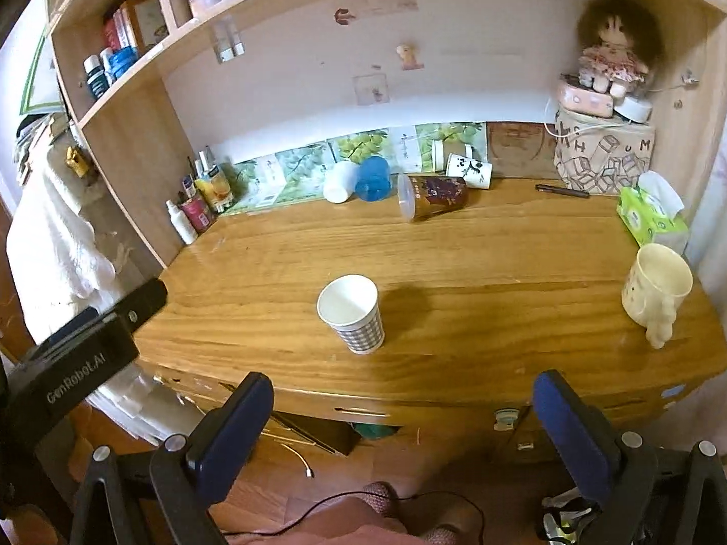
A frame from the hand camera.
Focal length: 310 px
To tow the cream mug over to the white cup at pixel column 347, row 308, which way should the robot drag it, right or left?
left
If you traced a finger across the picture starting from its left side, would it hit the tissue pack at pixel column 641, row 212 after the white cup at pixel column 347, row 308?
yes
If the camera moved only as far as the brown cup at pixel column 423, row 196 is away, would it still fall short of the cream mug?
no
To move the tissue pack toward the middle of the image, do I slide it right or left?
left
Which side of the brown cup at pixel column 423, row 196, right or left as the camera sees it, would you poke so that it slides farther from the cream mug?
right
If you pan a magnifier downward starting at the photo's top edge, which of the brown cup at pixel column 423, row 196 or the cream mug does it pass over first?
the brown cup
